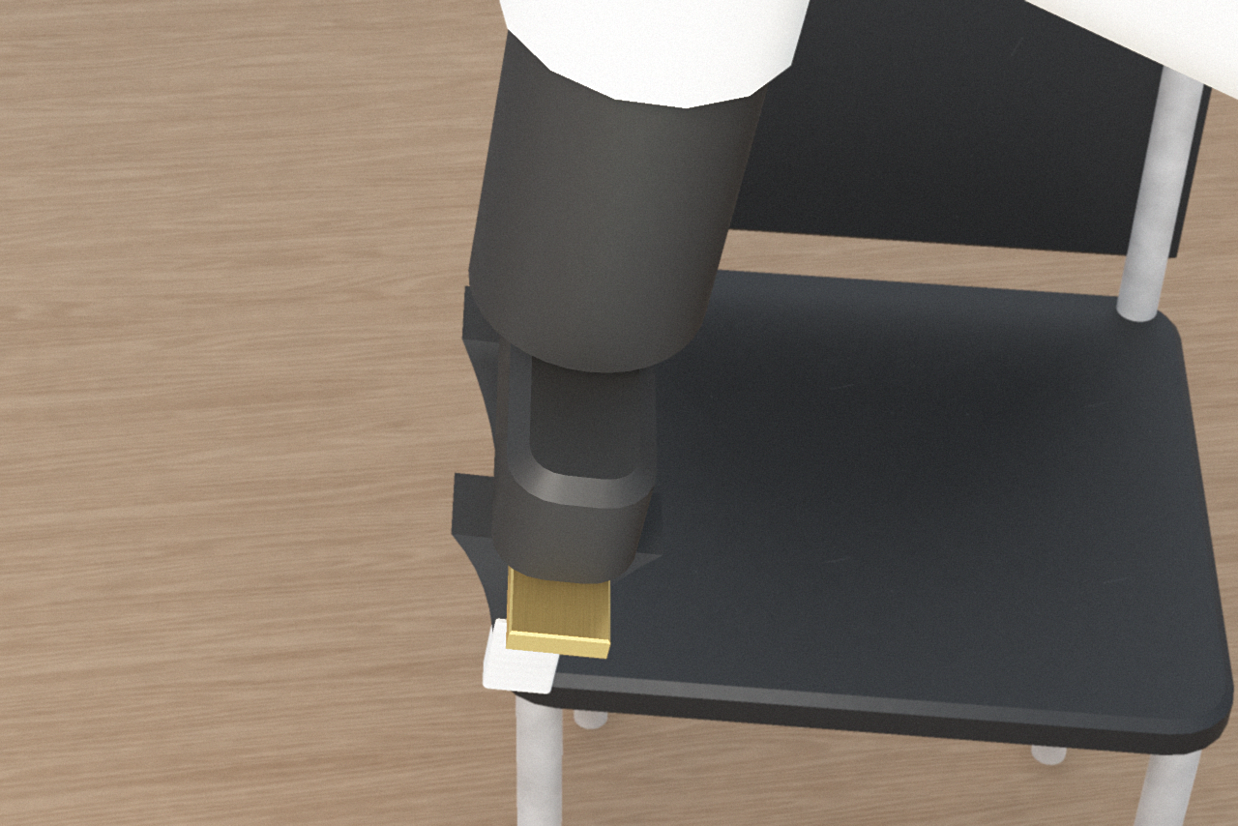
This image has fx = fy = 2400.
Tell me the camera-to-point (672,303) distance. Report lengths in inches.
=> 18.3
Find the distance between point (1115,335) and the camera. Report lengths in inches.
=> 65.5
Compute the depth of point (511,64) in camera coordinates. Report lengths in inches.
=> 17.2
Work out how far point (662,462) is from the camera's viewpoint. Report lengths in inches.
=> 61.0
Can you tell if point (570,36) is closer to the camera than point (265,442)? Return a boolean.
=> true
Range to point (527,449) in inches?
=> 18.2
